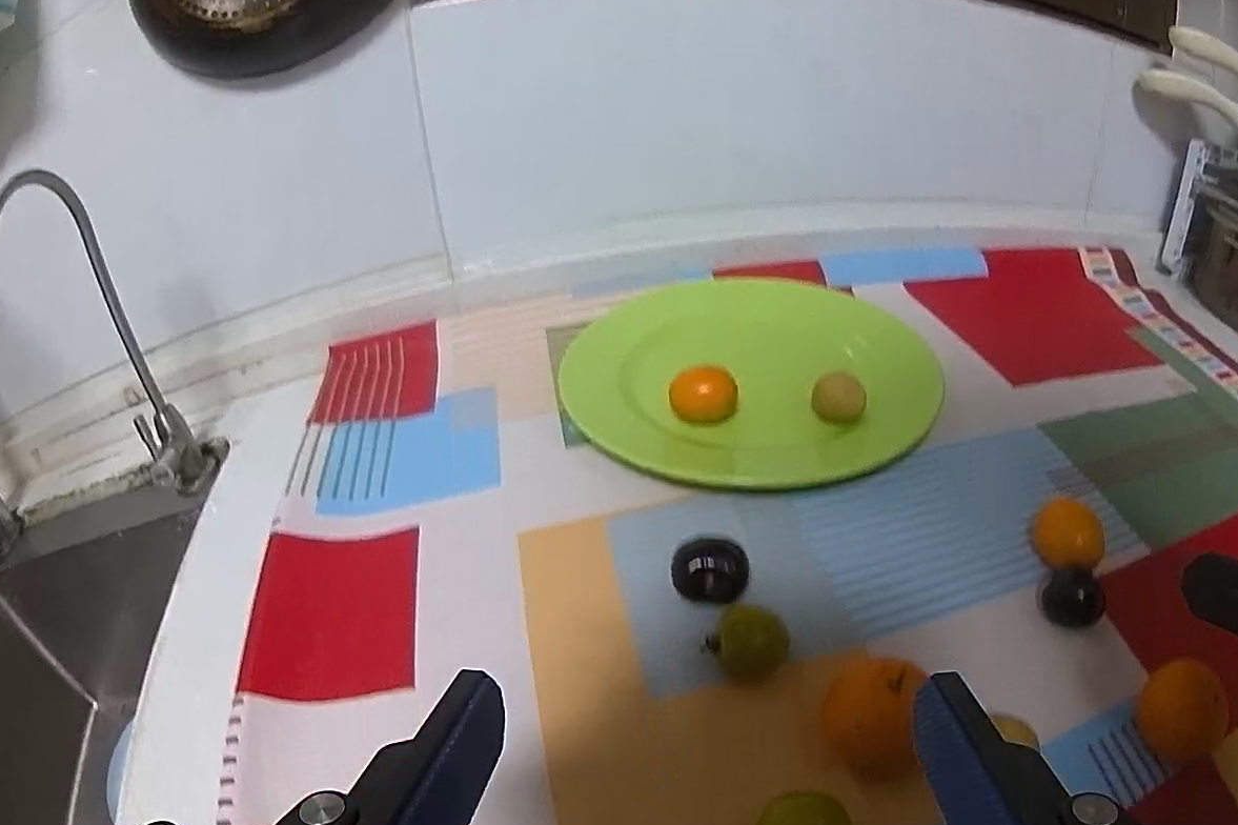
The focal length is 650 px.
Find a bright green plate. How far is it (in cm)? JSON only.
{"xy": [776, 335], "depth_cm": 40.3}
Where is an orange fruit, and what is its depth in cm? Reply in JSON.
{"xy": [1179, 705], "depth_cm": 17.7}
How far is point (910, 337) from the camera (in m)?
0.376
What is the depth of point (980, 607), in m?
0.252
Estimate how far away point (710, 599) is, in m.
0.248
